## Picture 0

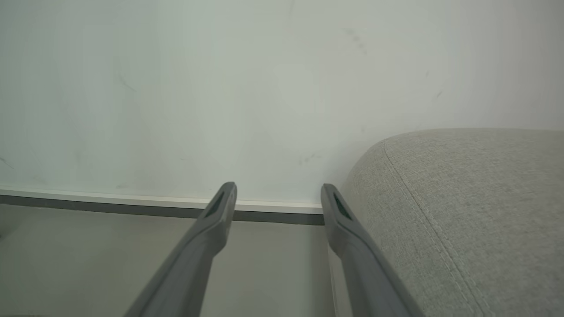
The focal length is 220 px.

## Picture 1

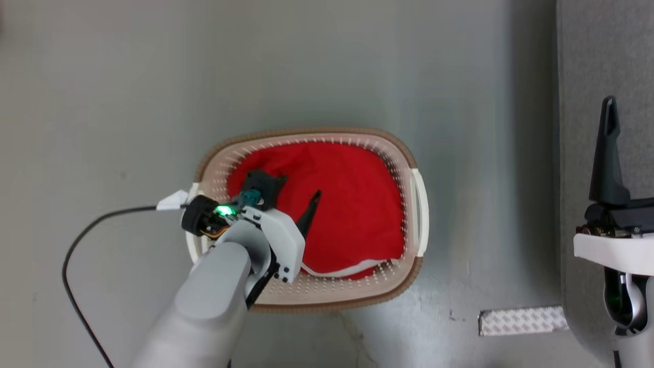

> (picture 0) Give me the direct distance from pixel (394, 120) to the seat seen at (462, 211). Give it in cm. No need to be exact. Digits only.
29
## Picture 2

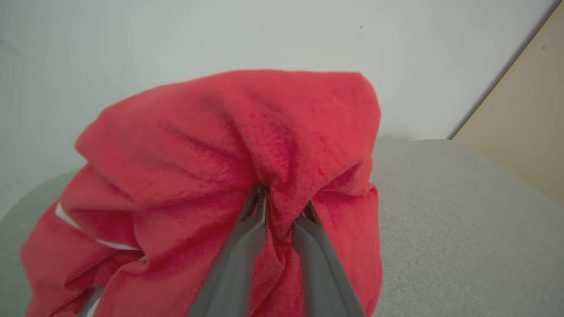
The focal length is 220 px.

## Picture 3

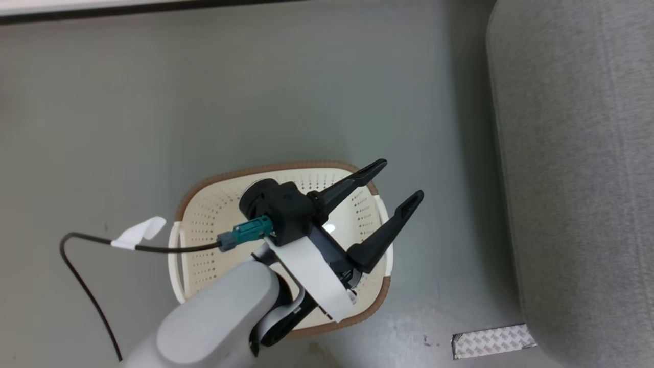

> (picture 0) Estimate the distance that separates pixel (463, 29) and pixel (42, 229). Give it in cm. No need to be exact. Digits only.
102
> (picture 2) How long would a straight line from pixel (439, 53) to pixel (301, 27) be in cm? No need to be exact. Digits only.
38
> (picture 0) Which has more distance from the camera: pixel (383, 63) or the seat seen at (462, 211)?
pixel (383, 63)
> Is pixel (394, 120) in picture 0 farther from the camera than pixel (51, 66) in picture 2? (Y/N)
Y
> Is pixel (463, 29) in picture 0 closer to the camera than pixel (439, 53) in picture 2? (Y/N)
Y
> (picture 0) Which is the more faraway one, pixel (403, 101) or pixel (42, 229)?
pixel (42, 229)
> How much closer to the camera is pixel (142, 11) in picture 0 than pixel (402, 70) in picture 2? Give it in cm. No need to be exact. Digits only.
14
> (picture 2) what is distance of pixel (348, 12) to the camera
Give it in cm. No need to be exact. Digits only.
34
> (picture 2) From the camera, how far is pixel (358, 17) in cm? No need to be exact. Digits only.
36
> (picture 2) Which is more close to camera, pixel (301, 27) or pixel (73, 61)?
pixel (73, 61)
